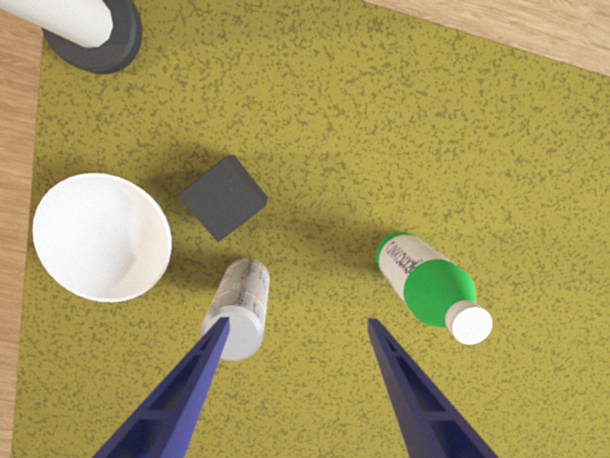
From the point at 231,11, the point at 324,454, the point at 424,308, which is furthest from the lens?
the point at 324,454

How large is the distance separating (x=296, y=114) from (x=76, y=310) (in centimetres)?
35.0

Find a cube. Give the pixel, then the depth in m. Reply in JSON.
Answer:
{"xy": [224, 197], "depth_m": 0.343}

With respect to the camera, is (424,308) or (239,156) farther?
(239,156)

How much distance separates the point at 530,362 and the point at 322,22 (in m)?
0.501

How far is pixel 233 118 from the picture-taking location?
384 mm

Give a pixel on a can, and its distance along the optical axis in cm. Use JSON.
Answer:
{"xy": [241, 307], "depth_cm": 29.6}

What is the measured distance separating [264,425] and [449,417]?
1.504 ft

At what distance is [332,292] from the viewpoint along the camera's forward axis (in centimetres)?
43.9

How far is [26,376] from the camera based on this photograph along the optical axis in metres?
0.442

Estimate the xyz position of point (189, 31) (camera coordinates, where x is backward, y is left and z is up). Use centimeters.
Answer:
(-36.2, 11.9, 20.3)

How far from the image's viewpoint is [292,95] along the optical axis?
382 millimetres

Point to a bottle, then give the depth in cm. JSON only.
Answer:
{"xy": [433, 287], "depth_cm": 29.7}

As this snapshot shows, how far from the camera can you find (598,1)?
1.141 metres

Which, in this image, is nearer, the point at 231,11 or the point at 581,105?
the point at 231,11

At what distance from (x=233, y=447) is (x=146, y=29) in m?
0.522

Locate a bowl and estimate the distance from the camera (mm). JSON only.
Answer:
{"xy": [102, 237], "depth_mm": 402}

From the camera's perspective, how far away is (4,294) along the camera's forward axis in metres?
1.261

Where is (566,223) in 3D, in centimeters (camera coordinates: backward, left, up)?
(-43.4, -32.2, 0.6)

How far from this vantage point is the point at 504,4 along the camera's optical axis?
44.41 inches

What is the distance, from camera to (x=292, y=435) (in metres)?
0.485
